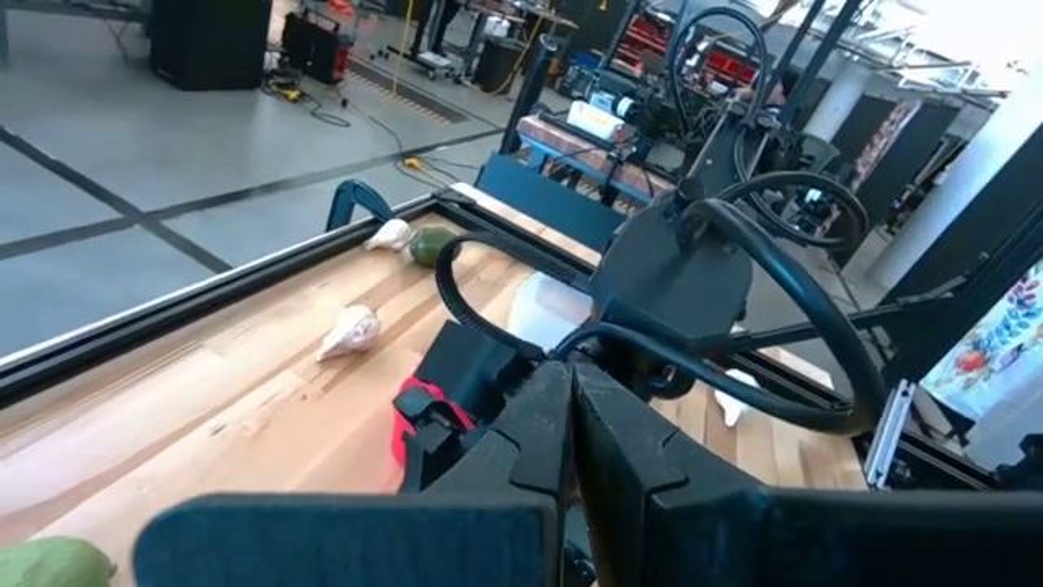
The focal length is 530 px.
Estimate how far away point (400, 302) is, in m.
0.624
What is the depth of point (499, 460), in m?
0.065
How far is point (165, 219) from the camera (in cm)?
205.6
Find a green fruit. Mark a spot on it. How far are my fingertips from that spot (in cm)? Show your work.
Where the fingertips would meet: at (573, 390), depth: about 11.0 cm
Green fruit: at (429, 238), depth: about 70.3 cm
Forward = object depth - fingertip depth = 70.3 - 11.0 = 59.3 cm
Right of the fingertips: about -13.7 cm
Down from the fingertips: about -9.8 cm
Distance = sqrt(forward^2 + right^2 + down^2) = sqrt(59.3^2 + (-13.7)^2 + (-9.8)^2) = 61.6 cm
